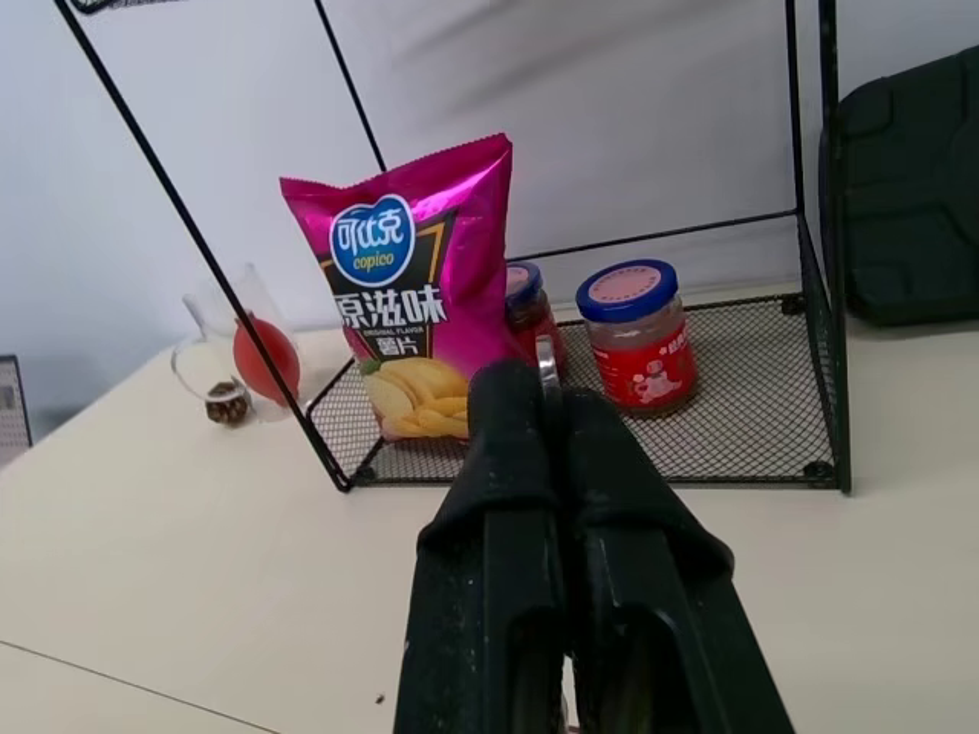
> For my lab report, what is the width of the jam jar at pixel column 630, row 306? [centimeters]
~5.5 cm
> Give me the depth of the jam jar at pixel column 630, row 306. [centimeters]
~33.9 cm
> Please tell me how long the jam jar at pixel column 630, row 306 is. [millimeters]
~96 mm
